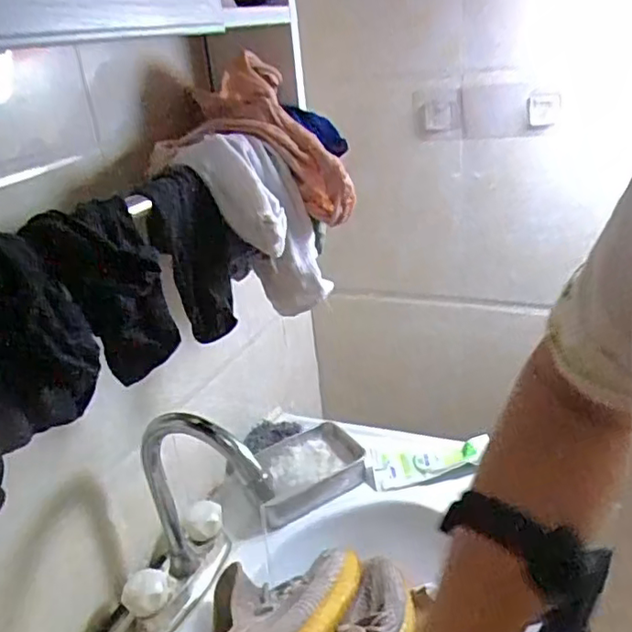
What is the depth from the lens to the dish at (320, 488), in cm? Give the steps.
Edges: (260, 507), (365, 450)
Actual size across the line of sight ~ 15.1 cm
Apparent size = sqrt((365 - 260)**2 + (507 - 450)**2) = 119 px
Focal length ~ 620 px
Depth = focal length * actual size / apparent size = 620 * 15.1 / 119 = 78.7 cm
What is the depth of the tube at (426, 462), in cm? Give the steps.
Edges: (366, 471), (481, 457)
Actual size across the line of sight ~ 14.4 cm
Apparent size = sqrt((481 - 366)**2 + (471 - 457)**2) = 116 px
Depth = focal length * actual size / apparent size = 620 * 14.4 / 116 = 77.0 cm
